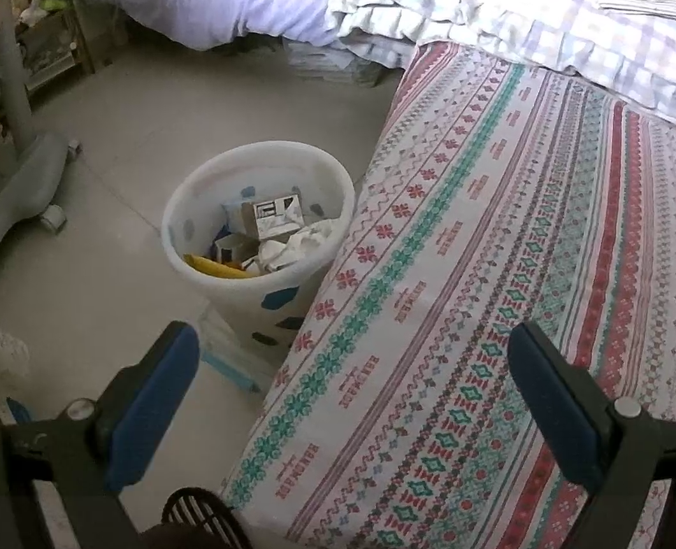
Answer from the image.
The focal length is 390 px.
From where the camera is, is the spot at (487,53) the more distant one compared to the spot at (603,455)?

Yes.

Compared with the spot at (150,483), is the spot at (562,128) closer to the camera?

Yes.

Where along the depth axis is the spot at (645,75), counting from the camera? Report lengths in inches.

13.6

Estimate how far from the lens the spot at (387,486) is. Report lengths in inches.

8.2

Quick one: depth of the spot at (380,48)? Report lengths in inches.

24.7

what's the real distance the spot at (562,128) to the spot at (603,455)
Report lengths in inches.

17.5

